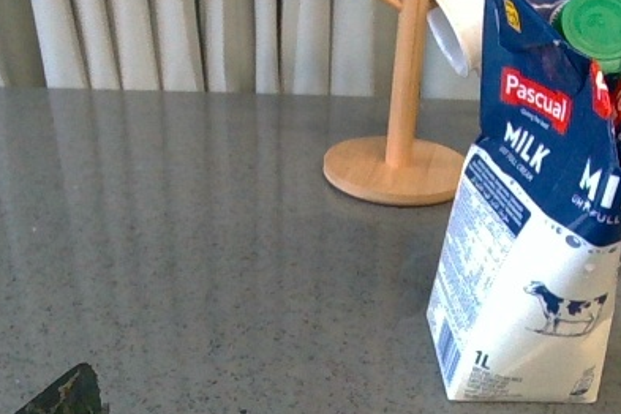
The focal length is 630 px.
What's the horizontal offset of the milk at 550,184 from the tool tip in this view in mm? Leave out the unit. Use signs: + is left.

-92

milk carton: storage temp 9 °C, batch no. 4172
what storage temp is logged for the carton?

9 °C

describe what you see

A Pascual milk carton stands on a speckled grey countertop near a wooden stand with a white cup on it, with pale curtains behind.

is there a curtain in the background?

Yes, there's a pale pleated curtain behind the counter.

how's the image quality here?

Slightly soft and grainy

